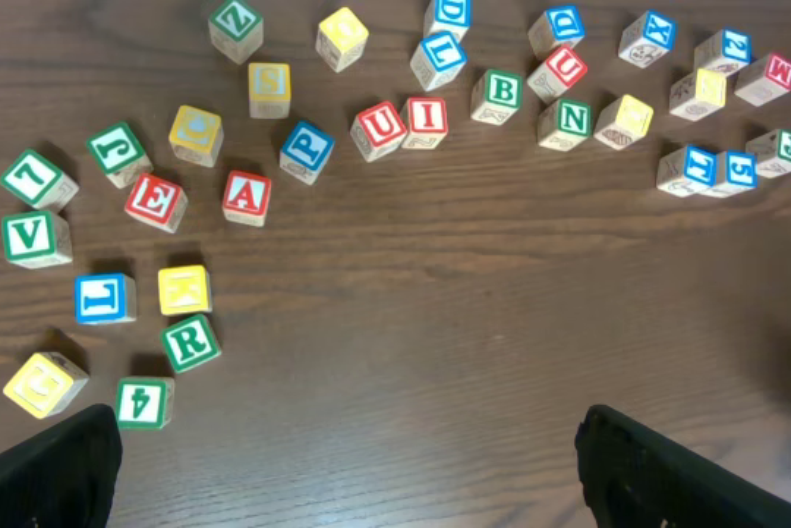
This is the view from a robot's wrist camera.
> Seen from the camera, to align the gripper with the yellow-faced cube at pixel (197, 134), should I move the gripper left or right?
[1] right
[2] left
[2]
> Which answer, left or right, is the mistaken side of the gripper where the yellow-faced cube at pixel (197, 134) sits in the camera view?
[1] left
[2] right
[2]
